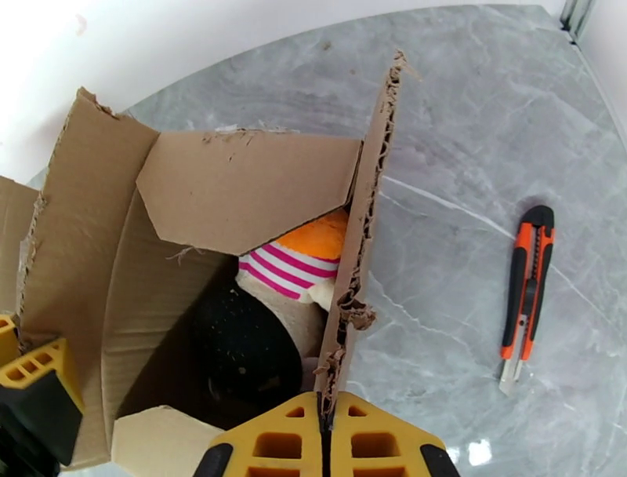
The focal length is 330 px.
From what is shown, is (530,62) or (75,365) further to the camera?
(530,62)

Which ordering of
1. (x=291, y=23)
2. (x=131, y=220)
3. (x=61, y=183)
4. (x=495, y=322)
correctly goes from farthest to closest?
1. (x=291, y=23)
2. (x=495, y=322)
3. (x=131, y=220)
4. (x=61, y=183)

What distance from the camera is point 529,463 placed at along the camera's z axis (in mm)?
221

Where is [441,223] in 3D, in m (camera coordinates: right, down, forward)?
(0.109, -0.016, 0.291)

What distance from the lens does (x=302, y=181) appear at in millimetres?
144

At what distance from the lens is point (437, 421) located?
10.18 inches

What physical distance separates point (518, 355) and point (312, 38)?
430 mm

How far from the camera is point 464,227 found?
28.5cm

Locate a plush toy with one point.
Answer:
(294,263)

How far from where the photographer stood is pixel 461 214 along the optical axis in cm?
28.8

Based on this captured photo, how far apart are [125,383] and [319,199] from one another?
177mm

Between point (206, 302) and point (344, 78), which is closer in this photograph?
point (206, 302)

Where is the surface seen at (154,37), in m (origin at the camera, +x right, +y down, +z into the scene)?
(-0.217, -0.260, 0.314)

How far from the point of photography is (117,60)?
12.89 inches

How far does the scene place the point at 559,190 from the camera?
265 millimetres

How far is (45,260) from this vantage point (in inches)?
4.66

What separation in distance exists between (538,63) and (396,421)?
419 mm

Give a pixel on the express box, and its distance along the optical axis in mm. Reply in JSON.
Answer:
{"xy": [102, 259], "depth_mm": 158}

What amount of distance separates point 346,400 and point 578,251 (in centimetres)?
30.2
